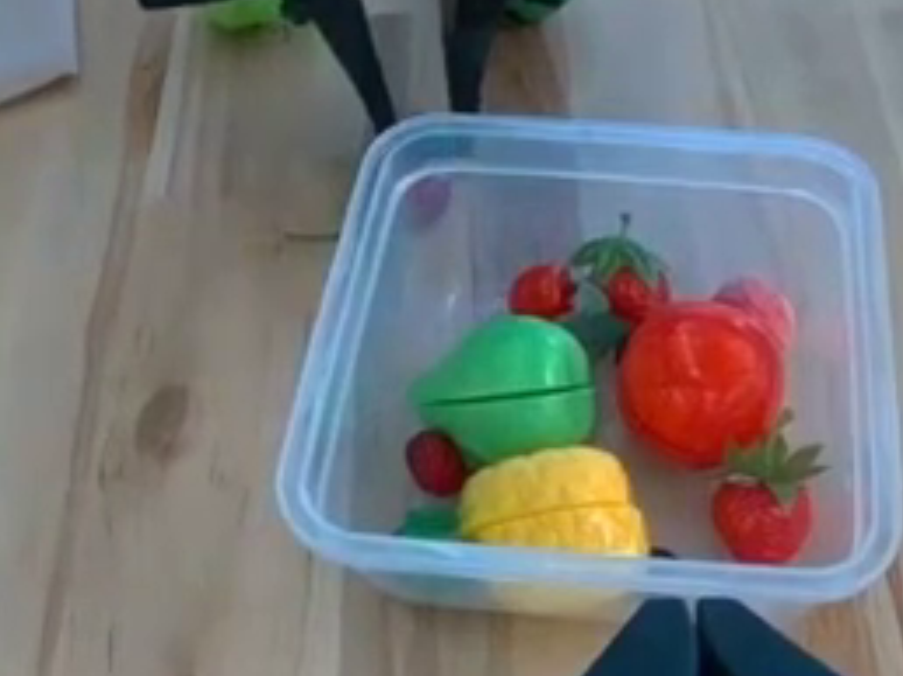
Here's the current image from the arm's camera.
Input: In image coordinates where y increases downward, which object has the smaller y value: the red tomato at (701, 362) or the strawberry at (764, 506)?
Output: The red tomato.
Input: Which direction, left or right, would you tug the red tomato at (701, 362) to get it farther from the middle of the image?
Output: Right.
